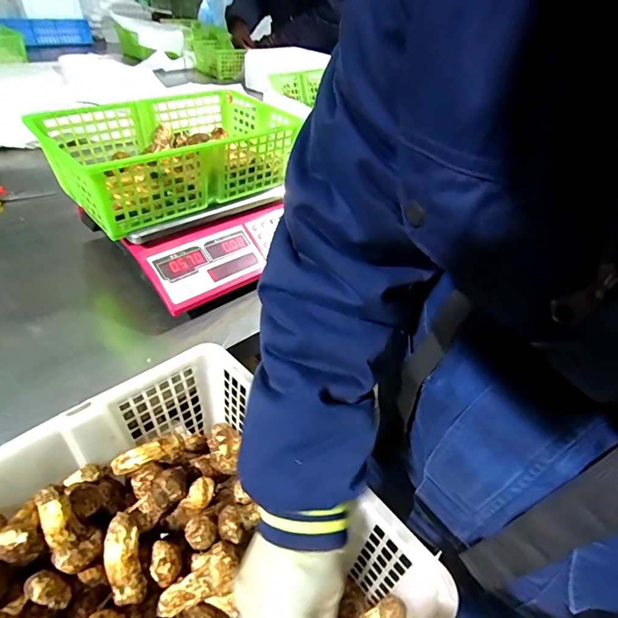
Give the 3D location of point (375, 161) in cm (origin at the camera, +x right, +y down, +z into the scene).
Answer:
(4.1, -9.2, 25.1)

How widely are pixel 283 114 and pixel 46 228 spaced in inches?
18.00

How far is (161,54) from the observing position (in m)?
1.498

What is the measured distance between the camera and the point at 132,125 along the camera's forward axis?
644mm

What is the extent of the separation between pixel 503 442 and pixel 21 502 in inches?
17.56

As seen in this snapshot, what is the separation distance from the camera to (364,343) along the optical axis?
322 millimetres

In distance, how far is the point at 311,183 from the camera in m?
0.296

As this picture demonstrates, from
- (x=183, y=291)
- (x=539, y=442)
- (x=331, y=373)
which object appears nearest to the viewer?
(x=539, y=442)

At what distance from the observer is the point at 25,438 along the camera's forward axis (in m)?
0.376

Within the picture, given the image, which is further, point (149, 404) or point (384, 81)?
point (149, 404)

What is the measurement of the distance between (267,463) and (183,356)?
0.678 ft

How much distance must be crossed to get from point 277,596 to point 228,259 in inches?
16.81

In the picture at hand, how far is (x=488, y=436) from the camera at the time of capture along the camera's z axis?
294 millimetres

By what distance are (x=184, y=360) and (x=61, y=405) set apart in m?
0.138

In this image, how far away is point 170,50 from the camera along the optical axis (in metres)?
1.544

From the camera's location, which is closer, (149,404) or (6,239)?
(149,404)

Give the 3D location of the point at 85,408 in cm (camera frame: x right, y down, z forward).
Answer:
(-22.6, 10.0, 40.4)

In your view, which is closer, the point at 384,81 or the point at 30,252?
the point at 384,81

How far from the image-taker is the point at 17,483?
384 mm

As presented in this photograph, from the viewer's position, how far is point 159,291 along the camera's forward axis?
0.537 metres

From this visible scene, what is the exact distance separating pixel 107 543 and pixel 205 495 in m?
0.095

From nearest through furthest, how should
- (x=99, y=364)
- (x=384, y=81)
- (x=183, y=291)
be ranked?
(x=384, y=81)
(x=99, y=364)
(x=183, y=291)

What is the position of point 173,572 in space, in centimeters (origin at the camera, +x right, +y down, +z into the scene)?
(-13.1, 25.4, 38.6)
